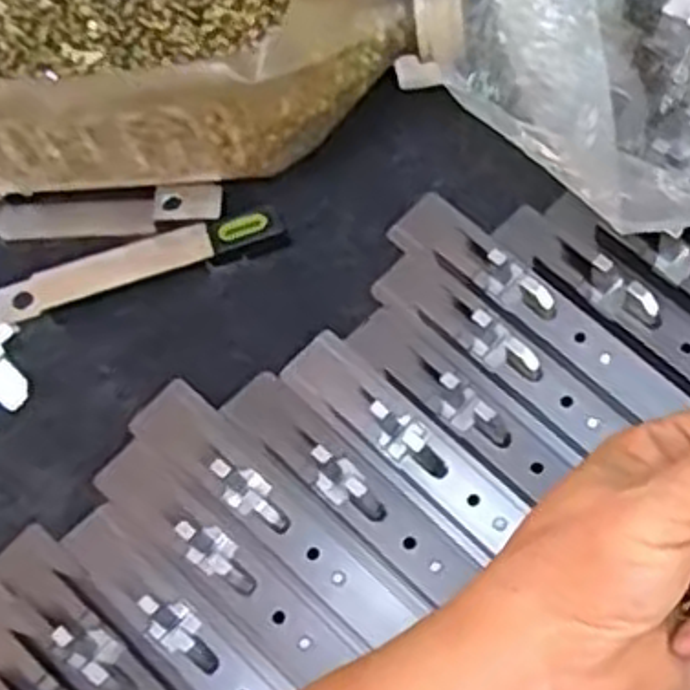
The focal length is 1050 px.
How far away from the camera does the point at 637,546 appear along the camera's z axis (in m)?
0.258

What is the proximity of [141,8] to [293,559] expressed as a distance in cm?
24.2

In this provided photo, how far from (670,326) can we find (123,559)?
202 mm

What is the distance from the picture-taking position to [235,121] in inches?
15.58

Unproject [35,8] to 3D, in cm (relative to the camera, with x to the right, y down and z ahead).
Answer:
(-11.7, -12.9, 45.4)

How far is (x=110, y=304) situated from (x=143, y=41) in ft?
0.370

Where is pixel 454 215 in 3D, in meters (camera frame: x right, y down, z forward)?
(0.043, -0.050, 0.411)

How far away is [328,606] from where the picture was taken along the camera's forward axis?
0.332 m

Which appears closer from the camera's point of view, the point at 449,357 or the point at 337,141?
the point at 449,357

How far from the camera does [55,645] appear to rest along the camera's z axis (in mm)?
336

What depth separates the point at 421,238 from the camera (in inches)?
16.00

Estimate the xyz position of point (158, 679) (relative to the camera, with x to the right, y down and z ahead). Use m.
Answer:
(-0.057, 0.105, 0.333)

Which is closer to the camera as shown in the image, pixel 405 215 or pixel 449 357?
pixel 449 357

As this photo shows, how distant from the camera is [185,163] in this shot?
1.369ft

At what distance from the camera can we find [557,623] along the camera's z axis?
0.258m

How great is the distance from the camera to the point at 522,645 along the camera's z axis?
0.852 ft

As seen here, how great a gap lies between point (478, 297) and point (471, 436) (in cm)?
5.6

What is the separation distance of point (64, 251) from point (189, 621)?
159mm

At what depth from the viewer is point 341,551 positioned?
0.341m

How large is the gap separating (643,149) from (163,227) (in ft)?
0.602
